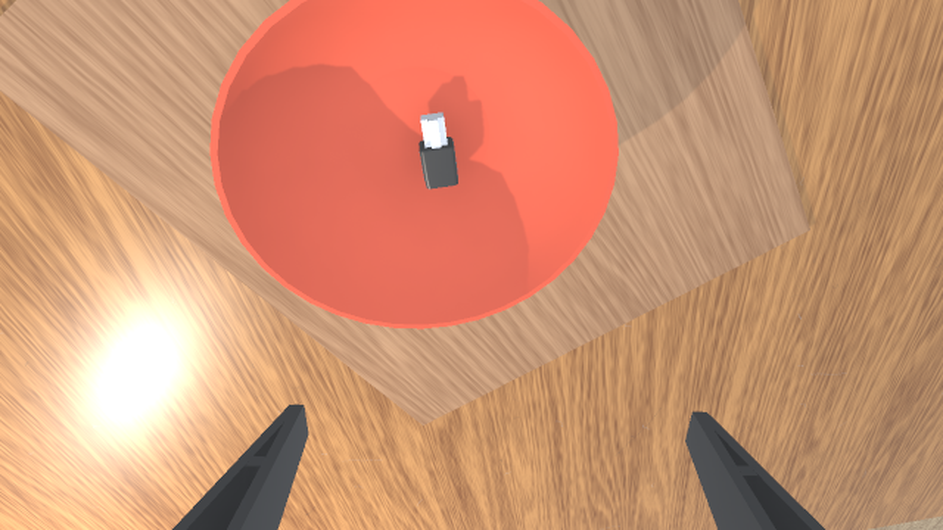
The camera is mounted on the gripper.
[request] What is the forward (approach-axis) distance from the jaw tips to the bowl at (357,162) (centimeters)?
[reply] 18.1
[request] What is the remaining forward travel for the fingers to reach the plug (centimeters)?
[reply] 17.1
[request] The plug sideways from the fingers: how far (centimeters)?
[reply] 2.7 to the left
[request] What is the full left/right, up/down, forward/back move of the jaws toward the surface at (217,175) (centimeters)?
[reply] 11.8 to the left, then 2.5 up, then 12.2 forward
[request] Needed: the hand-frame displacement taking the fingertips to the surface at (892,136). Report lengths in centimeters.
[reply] 23.8 to the right, then 1.8 up, then 22.5 forward
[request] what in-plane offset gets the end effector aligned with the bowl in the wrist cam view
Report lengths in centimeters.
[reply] 7.0 to the left, then 1.3 up
